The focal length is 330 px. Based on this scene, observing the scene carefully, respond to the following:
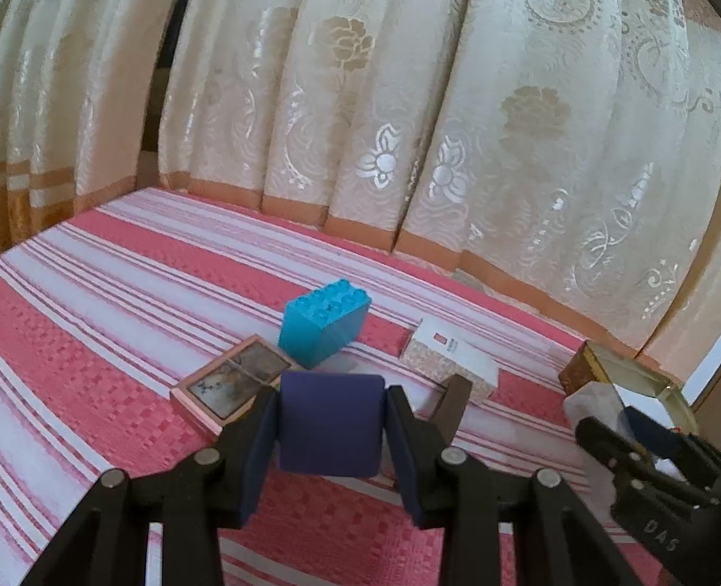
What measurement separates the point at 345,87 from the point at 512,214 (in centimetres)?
27.3

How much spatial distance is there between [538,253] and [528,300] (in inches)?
2.97

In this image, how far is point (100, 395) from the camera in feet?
0.445

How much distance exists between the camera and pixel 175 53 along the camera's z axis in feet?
1.051

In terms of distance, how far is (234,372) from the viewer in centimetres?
17.0

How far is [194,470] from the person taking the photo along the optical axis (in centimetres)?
6.4

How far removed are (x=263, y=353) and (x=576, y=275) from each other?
0.453 m

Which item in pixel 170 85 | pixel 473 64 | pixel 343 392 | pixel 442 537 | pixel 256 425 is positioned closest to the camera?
pixel 256 425

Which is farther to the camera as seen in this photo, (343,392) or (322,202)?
(322,202)

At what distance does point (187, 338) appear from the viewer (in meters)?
0.201

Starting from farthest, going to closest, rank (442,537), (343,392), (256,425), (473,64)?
1. (473,64)
2. (442,537)
3. (343,392)
4. (256,425)

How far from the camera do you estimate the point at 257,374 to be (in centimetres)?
17.5

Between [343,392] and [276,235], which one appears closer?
[343,392]

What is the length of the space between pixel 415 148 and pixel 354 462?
35.5cm

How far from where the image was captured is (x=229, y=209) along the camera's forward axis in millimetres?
422

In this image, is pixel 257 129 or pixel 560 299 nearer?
pixel 257 129

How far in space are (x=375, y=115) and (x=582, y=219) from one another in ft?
1.046

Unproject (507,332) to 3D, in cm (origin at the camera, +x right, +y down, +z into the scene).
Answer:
(18.0, 4.5, 36.7)

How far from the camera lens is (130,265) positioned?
247mm

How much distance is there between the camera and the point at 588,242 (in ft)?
1.279

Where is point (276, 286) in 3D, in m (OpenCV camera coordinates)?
(-0.076, -0.006, 0.291)

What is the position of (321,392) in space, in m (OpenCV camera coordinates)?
(-0.013, 0.035, 0.111)

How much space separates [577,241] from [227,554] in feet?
1.689
